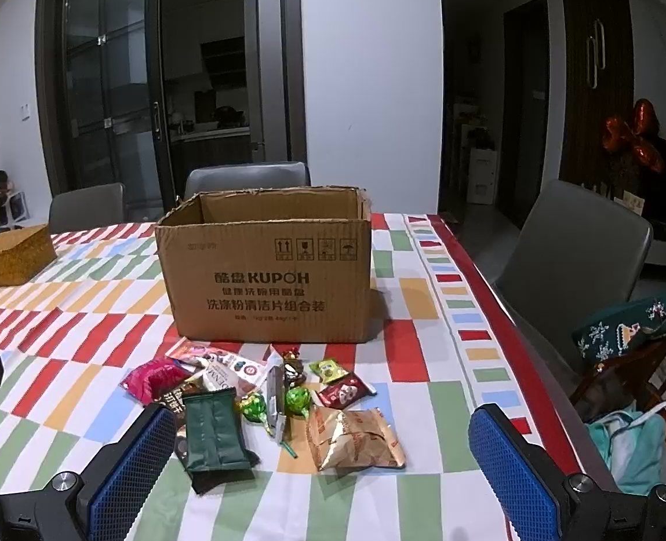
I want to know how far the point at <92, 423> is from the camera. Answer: about 28.7cm
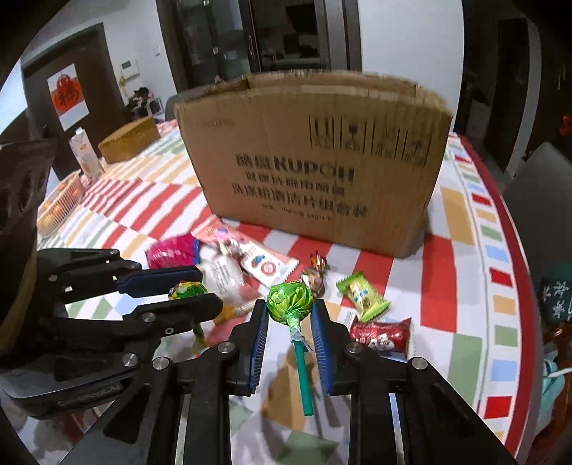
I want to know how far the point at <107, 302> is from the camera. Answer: about 20.6cm
